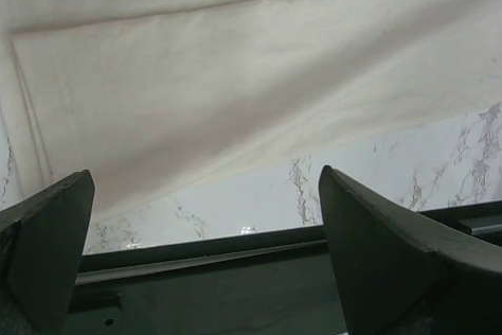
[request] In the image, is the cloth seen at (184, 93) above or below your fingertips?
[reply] Above
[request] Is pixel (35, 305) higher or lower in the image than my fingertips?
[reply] Lower
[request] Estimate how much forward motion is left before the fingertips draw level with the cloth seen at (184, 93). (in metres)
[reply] 0.119 meters
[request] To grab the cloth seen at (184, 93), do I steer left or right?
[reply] Left
